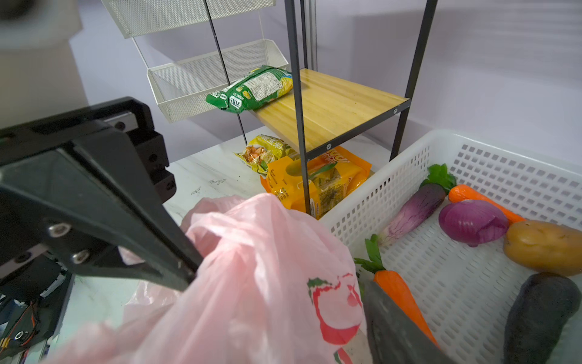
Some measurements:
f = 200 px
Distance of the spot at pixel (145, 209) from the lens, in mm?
I'd estimate 89 millimeters.
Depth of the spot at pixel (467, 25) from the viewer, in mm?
Looks like 326 millimeters.
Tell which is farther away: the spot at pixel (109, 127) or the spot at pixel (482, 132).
The spot at pixel (482, 132) is deeper.
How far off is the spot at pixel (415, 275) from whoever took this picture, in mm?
It's roughly 294 millimeters from the lens.
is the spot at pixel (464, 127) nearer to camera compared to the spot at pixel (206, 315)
no
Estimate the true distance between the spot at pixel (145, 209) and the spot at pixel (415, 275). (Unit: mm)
About 343 millimeters apart.
